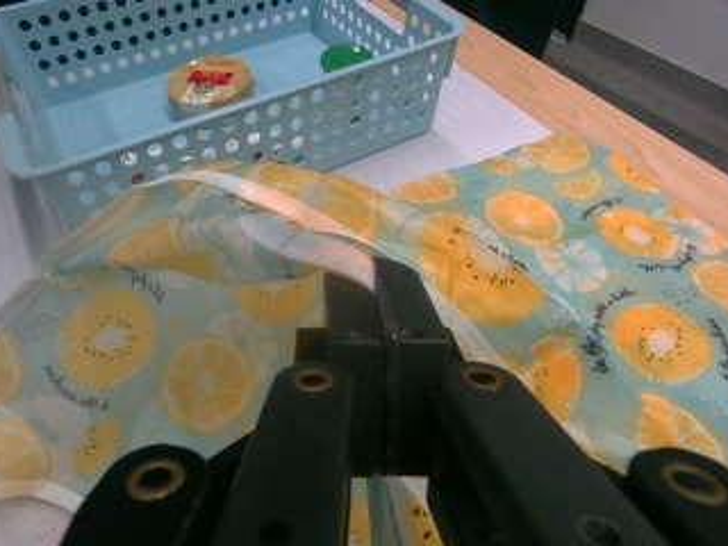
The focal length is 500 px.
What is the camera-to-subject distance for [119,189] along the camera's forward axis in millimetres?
271

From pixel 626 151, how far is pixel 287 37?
0.321m

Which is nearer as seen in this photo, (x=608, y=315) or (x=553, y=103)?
(x=608, y=315)

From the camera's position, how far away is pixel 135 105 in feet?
1.329

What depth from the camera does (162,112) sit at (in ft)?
1.314

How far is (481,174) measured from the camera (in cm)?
35.7

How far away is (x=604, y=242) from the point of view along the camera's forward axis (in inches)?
12.70

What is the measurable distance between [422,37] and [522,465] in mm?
364

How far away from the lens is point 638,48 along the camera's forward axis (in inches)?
62.50

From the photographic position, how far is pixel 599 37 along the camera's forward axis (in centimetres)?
167.0

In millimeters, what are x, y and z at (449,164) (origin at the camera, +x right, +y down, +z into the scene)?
(61, -79, 369)

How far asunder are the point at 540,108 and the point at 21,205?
0.428 metres

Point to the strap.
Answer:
(294, 235)

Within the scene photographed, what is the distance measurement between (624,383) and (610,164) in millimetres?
175

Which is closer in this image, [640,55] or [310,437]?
[310,437]

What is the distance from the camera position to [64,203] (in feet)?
0.847

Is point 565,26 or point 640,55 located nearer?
point 640,55

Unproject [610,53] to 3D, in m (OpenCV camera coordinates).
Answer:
(0.791, -0.709, 1.656)
